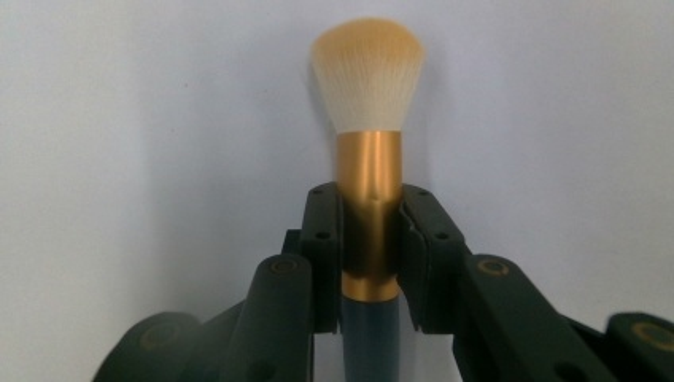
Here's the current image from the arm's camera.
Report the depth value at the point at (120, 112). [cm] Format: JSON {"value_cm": 11}
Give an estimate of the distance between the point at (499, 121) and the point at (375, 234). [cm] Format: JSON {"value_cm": 6}
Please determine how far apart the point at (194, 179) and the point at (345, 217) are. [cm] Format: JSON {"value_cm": 6}
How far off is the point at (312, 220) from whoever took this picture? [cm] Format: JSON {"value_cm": 7}
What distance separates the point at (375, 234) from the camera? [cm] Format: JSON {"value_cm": 8}
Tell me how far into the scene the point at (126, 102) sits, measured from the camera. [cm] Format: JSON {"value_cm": 11}
